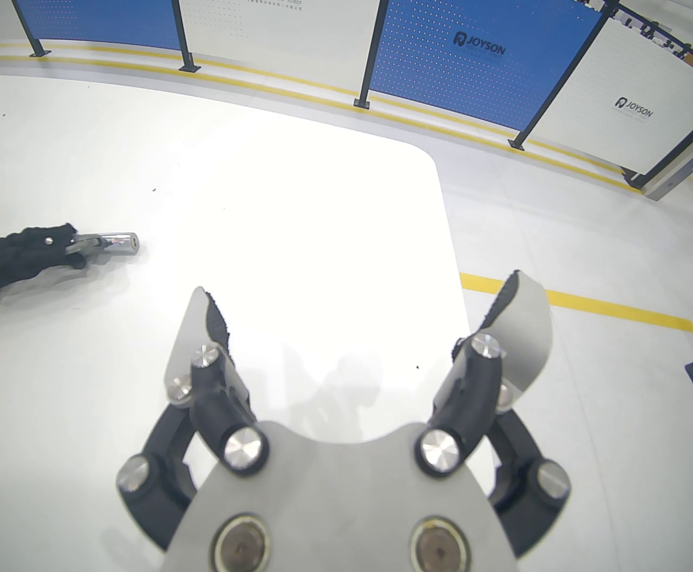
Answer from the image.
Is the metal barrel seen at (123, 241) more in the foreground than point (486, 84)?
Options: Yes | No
Yes
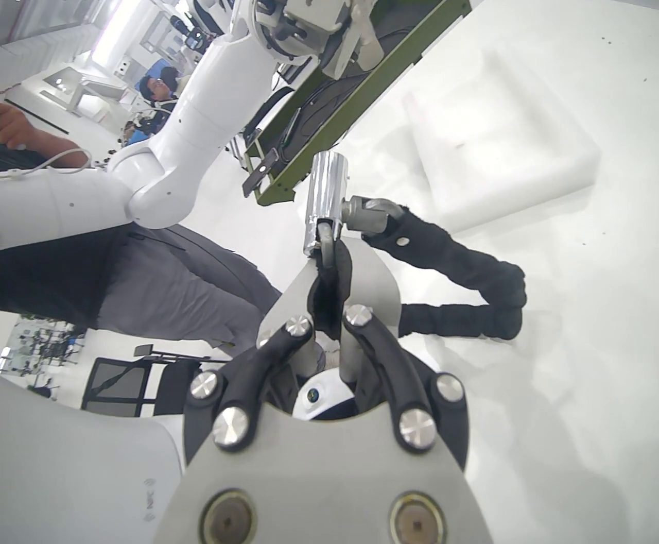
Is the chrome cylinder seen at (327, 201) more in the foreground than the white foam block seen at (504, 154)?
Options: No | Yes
Yes
